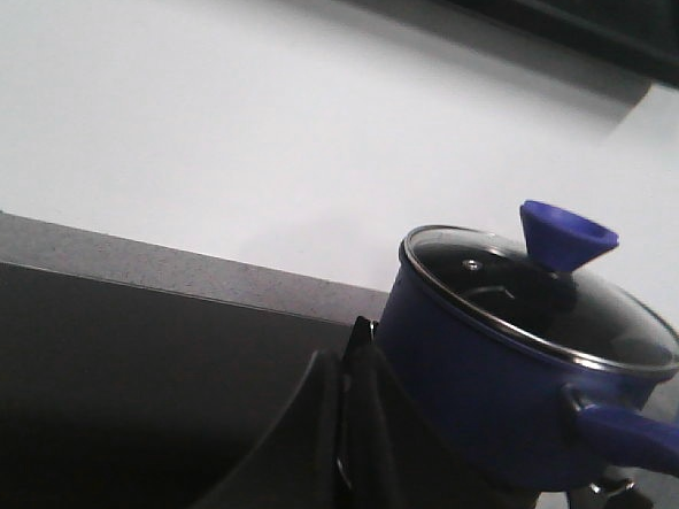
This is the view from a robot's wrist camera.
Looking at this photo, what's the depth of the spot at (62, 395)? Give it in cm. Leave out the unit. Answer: 36.1
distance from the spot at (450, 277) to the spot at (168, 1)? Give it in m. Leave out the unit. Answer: 0.353
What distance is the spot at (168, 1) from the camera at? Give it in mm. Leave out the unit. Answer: 481
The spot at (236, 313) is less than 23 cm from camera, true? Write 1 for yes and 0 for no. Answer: 0
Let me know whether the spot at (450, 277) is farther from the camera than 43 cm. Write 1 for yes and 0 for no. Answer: 0
